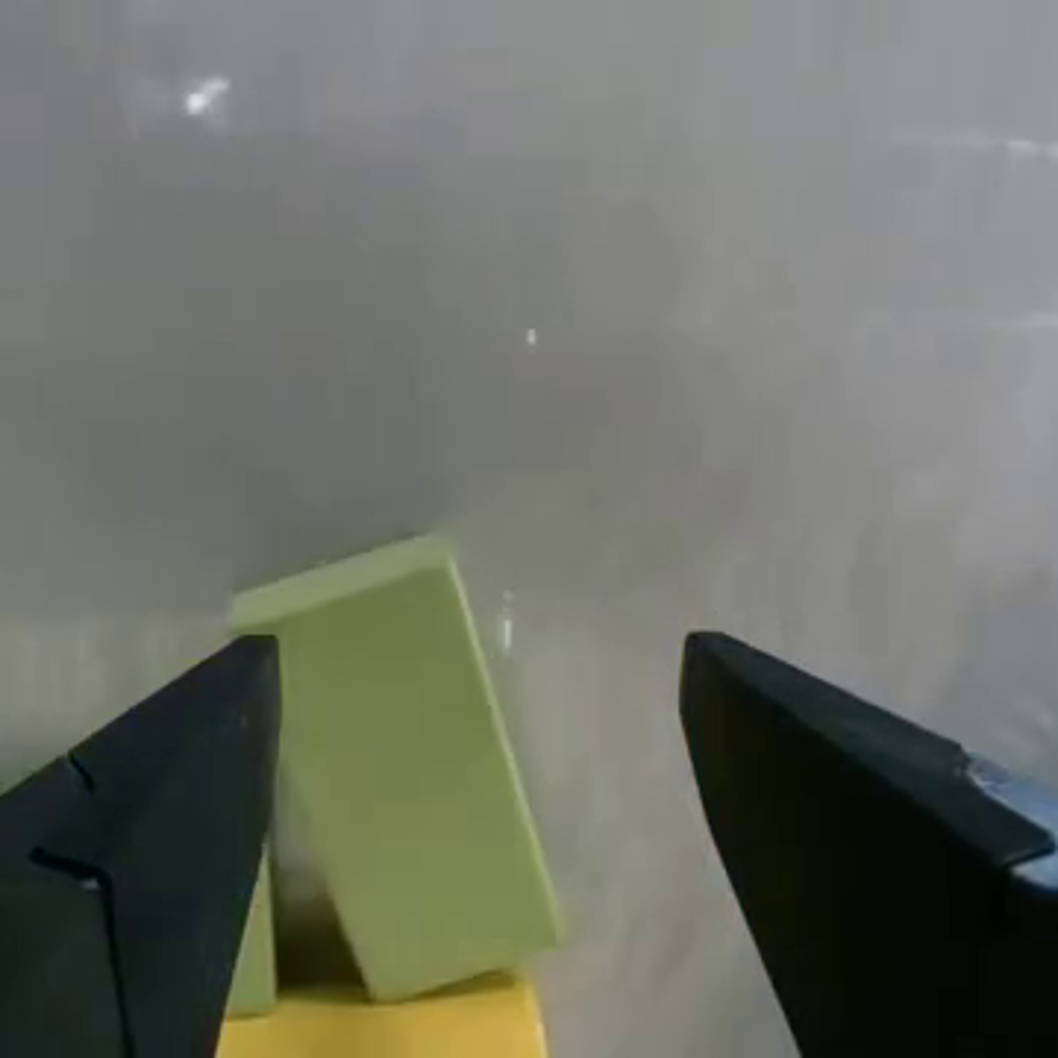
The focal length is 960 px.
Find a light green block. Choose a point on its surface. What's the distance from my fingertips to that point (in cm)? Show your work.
Where the fingertips would meet: pixel (507, 683), depth: about 10.9 cm
Light green block: pixel (395, 771), depth: about 13.2 cm
Ahead = object depth - fingertip depth = 13.2 - 10.9 = 2.3 cm
Right of the fingertips: about -1.3 cm
Down from the fingertips: about 1.6 cm
Distance = sqrt(ahead^2 + right^2 + down^2) = sqrt(2.3^2 + (-1.3)^2 + 1.6^2) = 3.1 cm
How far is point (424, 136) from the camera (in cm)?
12.1
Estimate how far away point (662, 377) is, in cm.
13.2
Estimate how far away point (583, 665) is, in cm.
14.3
